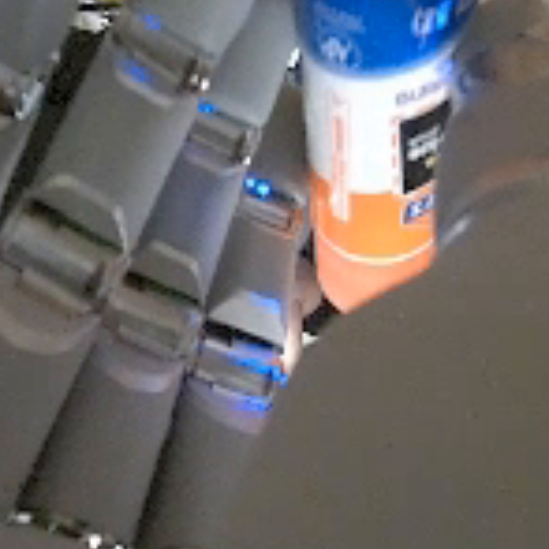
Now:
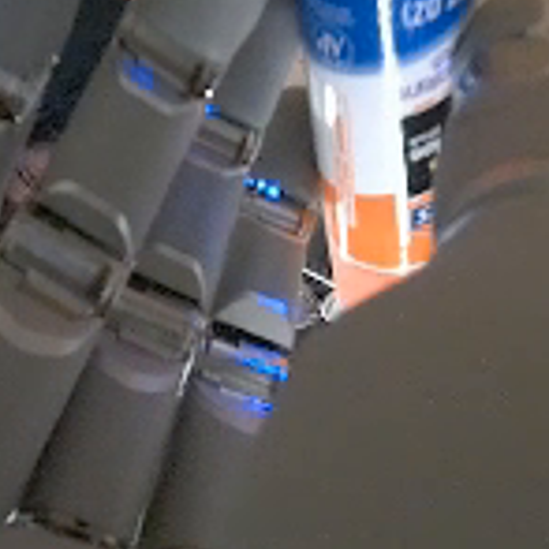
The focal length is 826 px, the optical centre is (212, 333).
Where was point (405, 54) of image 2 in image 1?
moved
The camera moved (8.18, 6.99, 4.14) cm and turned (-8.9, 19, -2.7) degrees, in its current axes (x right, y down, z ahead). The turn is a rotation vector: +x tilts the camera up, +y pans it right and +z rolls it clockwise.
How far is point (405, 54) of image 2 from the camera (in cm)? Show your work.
Match in image 1: it moved, so can't triangulate
Depth: about 11.6 cm
